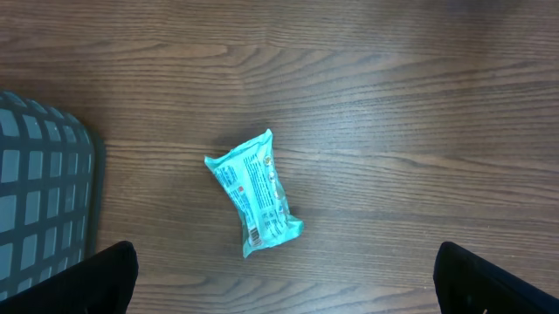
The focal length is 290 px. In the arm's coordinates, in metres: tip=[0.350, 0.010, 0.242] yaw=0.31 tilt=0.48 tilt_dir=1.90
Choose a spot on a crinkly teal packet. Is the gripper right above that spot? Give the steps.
Crinkly teal packet: pixel (243, 170)
Where the gripper would land: (281, 192)
Error right in the picture ~ -0.043 m
Error up in the picture ~ 0.024 m
Picture right, in the arm's axes = (cos(yaw), sin(yaw)) = (cos(0.31), sin(0.31)) = (0.952, 0.305)
Picture up, in the arm's axes = (-sin(yaw), cos(yaw)) = (-0.305, 0.952)
Move = error right * picture right + error up * picture up = -0.043 * (0.952, 0.305) + 0.024 * (-0.305, 0.952) = (-0.048, 0.010) m
Target = tip + move = (0.350, 0.010) + (-0.048, 0.010) = (0.302, 0.020) m
Distance to move = sqrt((-0.048)**2 + 0.010**2) = 0.049 m
Lined up (within 0.02 m)? 0.049 >= 0.02, so no
